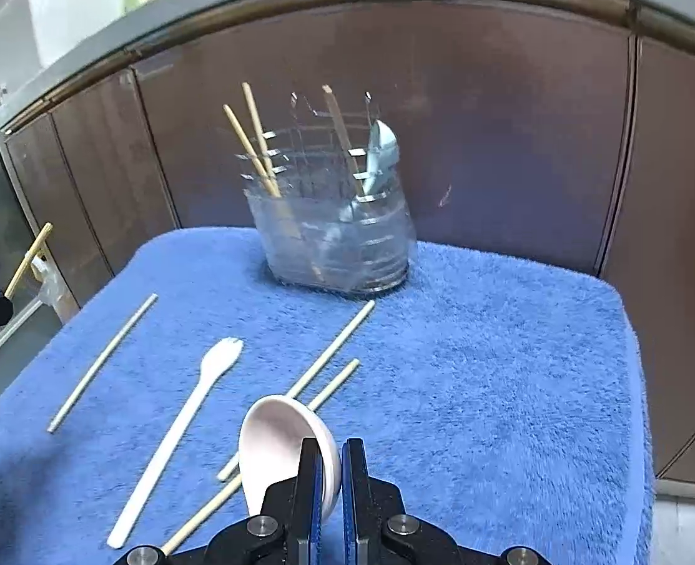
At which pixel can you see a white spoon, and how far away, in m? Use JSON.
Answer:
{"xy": [281, 448], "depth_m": 0.120}

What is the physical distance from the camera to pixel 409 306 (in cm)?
33.1

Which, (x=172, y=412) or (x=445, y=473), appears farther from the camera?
(x=172, y=412)

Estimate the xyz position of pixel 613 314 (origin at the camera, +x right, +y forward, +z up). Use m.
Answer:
(0.247, 0.295, -0.019)

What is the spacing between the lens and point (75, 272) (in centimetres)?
76.1

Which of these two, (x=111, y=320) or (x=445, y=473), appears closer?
(x=445, y=473)

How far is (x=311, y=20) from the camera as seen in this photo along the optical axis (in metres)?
0.316

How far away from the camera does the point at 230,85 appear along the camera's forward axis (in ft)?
1.270

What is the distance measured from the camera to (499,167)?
1.133 feet

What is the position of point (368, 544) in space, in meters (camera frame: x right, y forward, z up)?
(0.005, 0.064, -0.052)

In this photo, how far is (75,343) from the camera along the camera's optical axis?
0.346m

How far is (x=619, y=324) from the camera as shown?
11.22 inches

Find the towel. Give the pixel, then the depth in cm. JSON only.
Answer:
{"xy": [509, 361], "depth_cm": 26.7}

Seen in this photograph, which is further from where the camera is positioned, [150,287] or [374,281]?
[150,287]

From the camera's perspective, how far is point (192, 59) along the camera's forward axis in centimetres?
37.6

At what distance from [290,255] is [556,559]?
31.4 centimetres

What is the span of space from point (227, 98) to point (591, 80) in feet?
1.234

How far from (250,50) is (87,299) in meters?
0.770

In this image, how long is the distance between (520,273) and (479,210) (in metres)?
0.077
